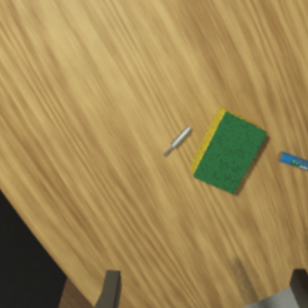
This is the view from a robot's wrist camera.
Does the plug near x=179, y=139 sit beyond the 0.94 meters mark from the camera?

No.

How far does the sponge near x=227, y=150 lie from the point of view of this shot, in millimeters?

Approx. 400 millimeters.

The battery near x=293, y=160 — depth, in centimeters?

Approx. 43.2 centimeters.

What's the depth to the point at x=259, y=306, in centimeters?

Approx. 72.4 centimeters.

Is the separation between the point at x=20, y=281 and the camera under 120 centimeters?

Yes.

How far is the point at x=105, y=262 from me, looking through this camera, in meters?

Approx. 0.497 meters.

